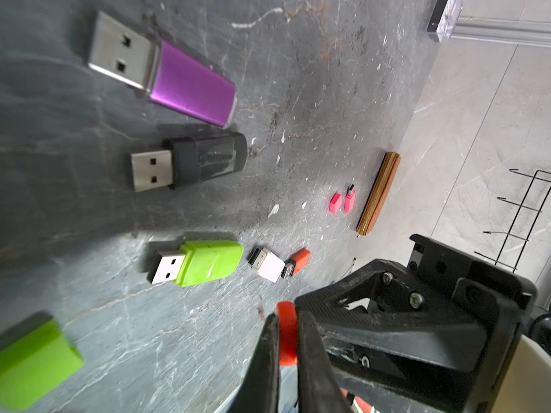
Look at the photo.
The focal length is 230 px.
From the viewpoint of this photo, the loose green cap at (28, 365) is 2.8 in away.
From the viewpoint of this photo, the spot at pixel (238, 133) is 4.2 in away.
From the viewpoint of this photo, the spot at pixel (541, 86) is 21.9 in away.
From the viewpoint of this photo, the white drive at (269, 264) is 7.2 in away.
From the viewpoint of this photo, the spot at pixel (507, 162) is 23.5 in away.
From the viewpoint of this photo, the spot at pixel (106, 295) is 3.5 in away.
